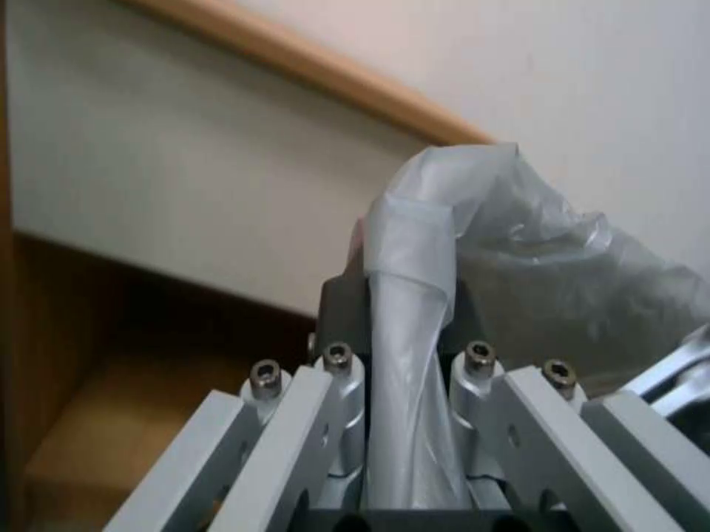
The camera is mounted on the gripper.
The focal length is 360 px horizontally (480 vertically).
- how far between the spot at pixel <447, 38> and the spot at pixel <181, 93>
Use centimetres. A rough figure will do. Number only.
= 44
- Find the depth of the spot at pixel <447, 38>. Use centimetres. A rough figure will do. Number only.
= 55
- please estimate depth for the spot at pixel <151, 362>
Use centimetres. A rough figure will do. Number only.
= 51
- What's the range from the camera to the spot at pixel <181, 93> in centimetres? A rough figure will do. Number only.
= 24
